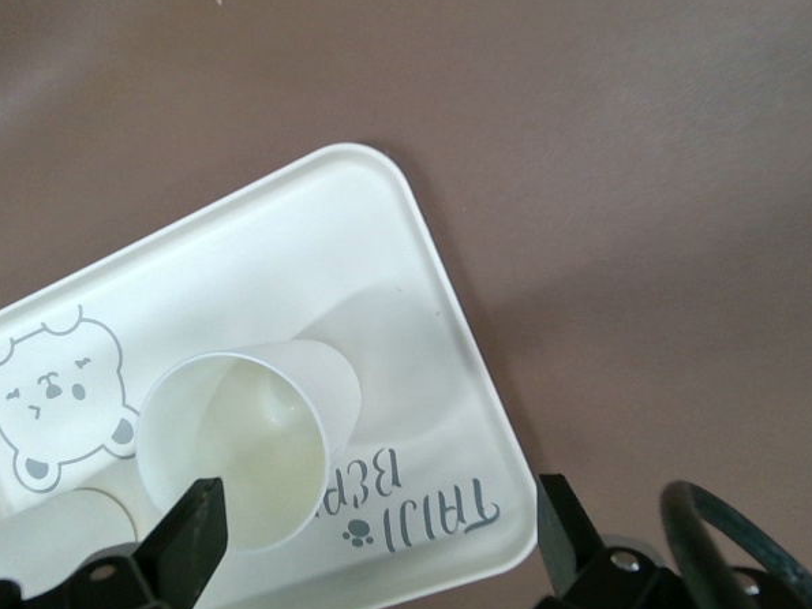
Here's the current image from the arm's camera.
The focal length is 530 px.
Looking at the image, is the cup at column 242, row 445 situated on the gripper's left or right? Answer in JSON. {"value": "left"}
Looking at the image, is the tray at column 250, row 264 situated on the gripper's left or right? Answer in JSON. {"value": "left"}
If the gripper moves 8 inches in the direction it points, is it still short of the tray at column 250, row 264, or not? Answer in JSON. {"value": false}
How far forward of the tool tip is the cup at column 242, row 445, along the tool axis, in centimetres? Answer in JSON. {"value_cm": 7.9}
